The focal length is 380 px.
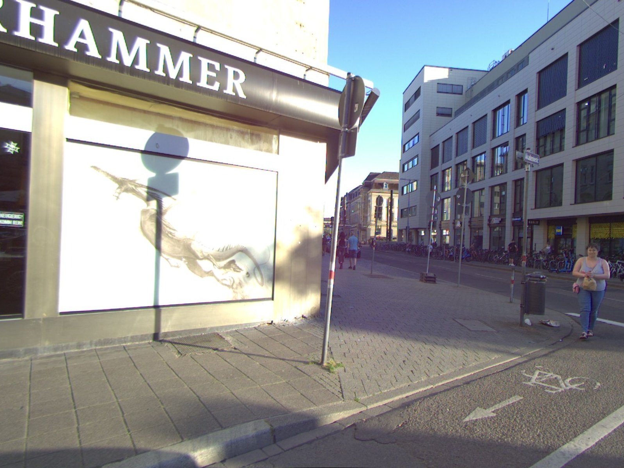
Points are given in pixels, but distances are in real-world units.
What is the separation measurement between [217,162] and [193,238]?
108 cm

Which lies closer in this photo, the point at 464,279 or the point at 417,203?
the point at 464,279

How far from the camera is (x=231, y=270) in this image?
18.8 ft

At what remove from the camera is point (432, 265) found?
23.3m

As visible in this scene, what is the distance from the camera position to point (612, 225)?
88.6ft

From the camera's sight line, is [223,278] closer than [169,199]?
No

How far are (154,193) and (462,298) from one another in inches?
316

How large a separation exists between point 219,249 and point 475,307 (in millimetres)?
6211

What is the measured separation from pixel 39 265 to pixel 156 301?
521 centimetres

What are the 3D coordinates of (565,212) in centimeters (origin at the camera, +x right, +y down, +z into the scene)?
(2027, -163, 2970)

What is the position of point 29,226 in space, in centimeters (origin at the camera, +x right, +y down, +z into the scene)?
(-309, -8, 437)

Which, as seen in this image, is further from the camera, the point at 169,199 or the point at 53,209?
the point at 169,199

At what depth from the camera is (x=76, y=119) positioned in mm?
5026

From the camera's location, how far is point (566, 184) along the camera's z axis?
97.4ft

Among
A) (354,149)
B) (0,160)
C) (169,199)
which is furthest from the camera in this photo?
(0,160)

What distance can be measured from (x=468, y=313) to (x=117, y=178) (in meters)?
6.87

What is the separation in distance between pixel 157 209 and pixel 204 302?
1375 mm

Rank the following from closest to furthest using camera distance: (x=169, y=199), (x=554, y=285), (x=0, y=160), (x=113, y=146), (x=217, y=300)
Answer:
(x=113, y=146), (x=169, y=199), (x=217, y=300), (x=0, y=160), (x=554, y=285)

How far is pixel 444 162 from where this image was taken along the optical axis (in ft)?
191

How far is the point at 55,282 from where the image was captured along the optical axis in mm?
4522

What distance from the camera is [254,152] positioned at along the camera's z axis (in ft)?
19.1

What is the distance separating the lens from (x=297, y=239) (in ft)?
20.9

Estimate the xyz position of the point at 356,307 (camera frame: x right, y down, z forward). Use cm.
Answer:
(89, 142, 762)
